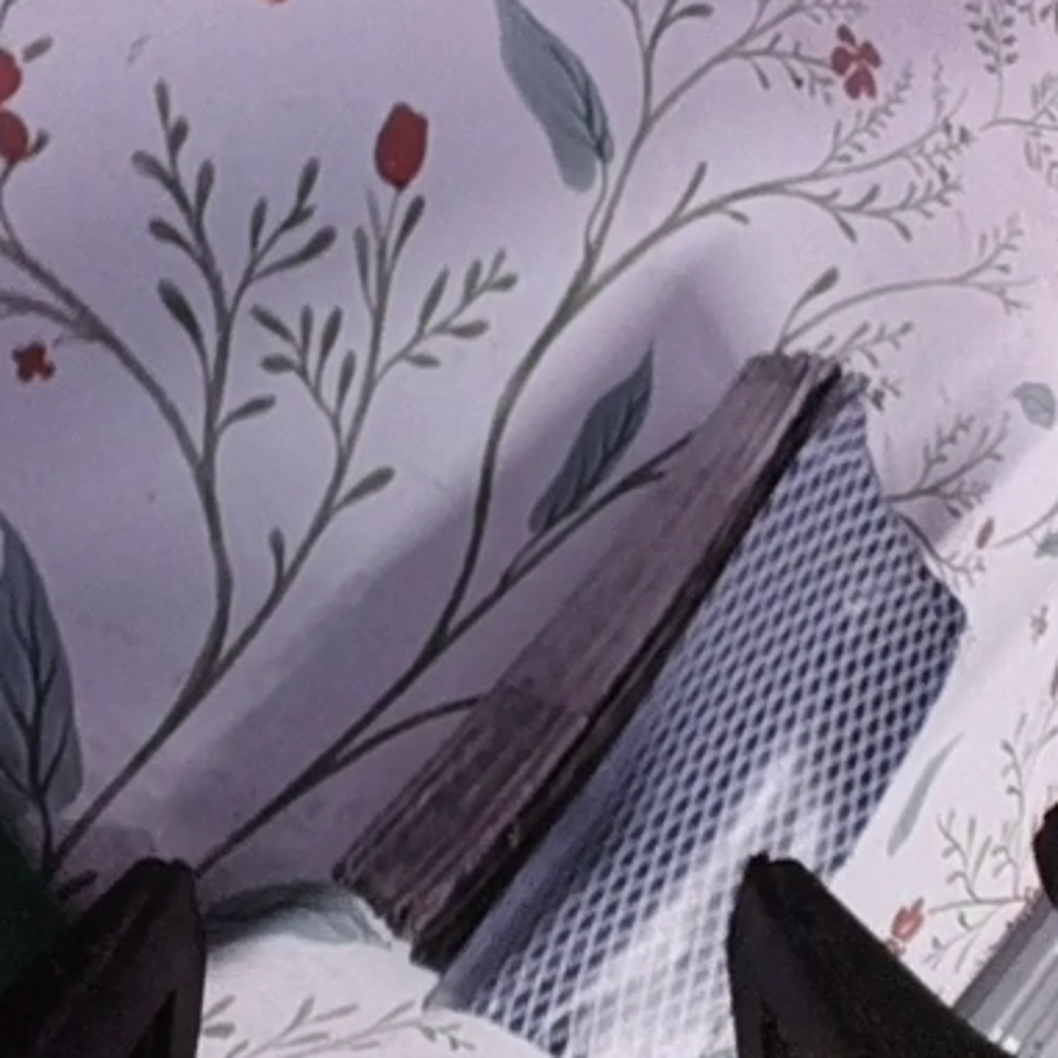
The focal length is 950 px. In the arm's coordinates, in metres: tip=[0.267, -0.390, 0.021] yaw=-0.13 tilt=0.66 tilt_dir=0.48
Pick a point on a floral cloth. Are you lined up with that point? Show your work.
Floral cloth: pixel (226, 212)
Spot straight below the gripper: (464, 908)
Gap right in the picture ≈ -0.018 m
Gap up in the picture ≈ 0.073 m
Picture right, in the arm's axes = (cos(yaw), sin(yaw)) = (cos(-0.13), sin(-0.13)) = (0.992, -0.130)
Picture up, in the arm's axes = (-sin(yaw), cos(yaw)) = (0.130, 0.992)
Move = gap right × picture right + gap up × picture up = -0.018 × (0.992, -0.130) + 0.073 × (0.130, 0.992) = (-0.008, 0.075) m
Goal = tip + move = (0.267, -0.390) + (-0.008, 0.075) = (0.259, -0.315) m
Length of the move = √((-0.008)² + 0.075²) = 0.075 m
Lined up (within 0.02 m)? 0.075 ≥ 0.02, so no
